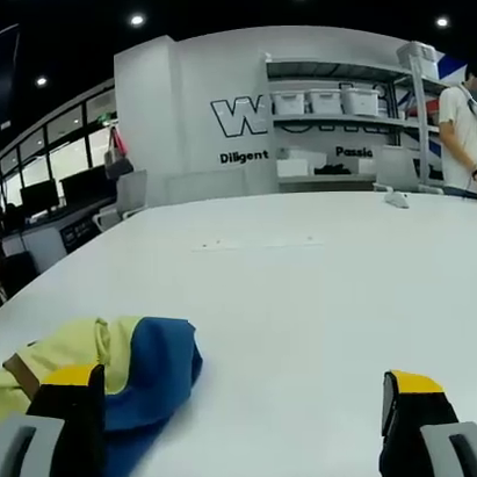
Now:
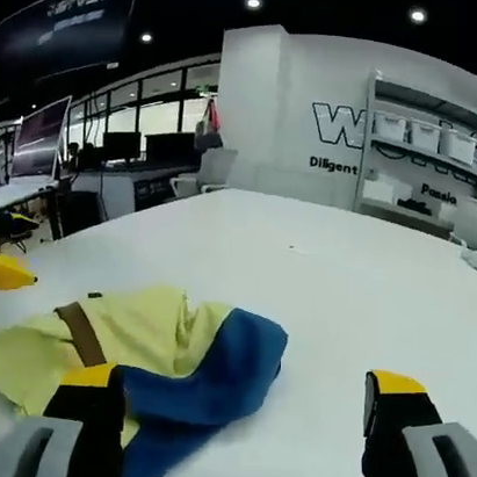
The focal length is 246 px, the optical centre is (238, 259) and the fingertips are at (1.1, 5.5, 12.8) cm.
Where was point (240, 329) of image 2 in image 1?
[149, 334]
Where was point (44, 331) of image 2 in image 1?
out of view
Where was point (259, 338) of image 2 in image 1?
[166, 338]
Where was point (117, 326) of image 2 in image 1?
[51, 363]
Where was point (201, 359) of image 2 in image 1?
[127, 371]
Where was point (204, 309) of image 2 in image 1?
[117, 325]
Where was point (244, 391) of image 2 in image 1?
[163, 389]
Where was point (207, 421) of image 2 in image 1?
[144, 422]
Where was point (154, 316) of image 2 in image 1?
[76, 345]
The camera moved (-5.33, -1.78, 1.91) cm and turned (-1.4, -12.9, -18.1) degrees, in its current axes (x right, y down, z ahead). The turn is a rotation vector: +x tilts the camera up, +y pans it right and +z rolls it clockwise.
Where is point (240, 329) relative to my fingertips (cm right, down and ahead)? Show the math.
In image 1: (149, 334)
Lens distortion: too large to triangulate
Estimated depth ≈ 21.2 cm
Right of the camera ≈ 0.2 cm
Down from the camera ≈ 6.2 cm
Offset = (right, down, depth) − fingertips = (0.2, 6.2, 21.2) − (1.1, 5.5, 12.8) = (-0.9, 0.7, 8.4) cm
Would closing now pinch that exact spot? no
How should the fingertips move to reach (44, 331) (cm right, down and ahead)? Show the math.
In image 1: out of view, so can't triangulate
Estimated depth ≈ 14.5 cm
Right of the camera ≈ -15.6 cm
Down from the camera ≈ 5.8 cm
Offset = (right, down, depth) − fingertips = (-15.6, 5.8, 14.5) − (1.1, 5.5, 12.8) = (-16.7, 0.3, 1.7) cm
Would closing now pinch that exact spot? no
